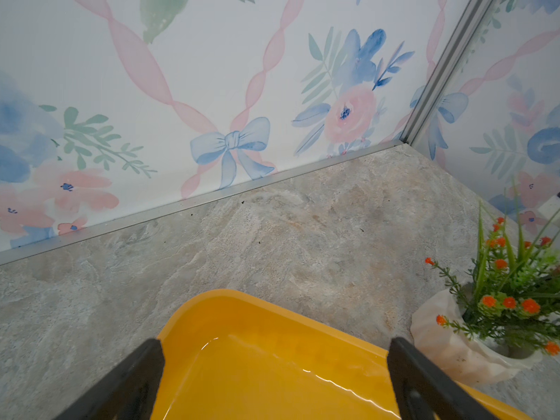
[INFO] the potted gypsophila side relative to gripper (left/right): right
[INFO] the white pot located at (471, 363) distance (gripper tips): 0.243 m
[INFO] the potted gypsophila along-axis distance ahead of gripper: 0.082 m
